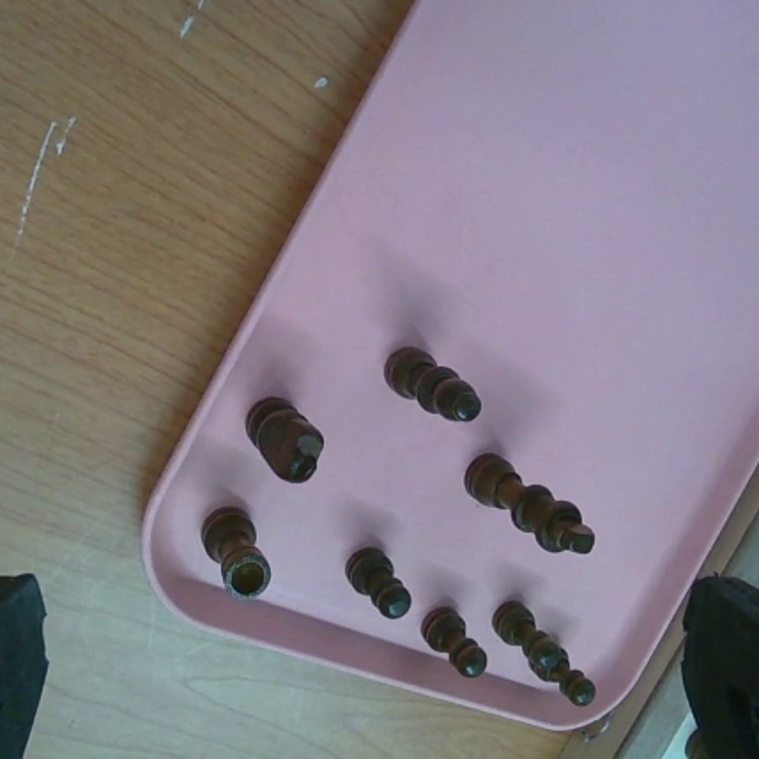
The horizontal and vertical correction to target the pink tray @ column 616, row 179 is 9.0 cm to the right and 3.0 cm up.
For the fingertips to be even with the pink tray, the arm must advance 18.0 cm.
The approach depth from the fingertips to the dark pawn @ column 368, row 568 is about 11.2 cm.
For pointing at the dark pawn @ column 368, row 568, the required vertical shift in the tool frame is down.
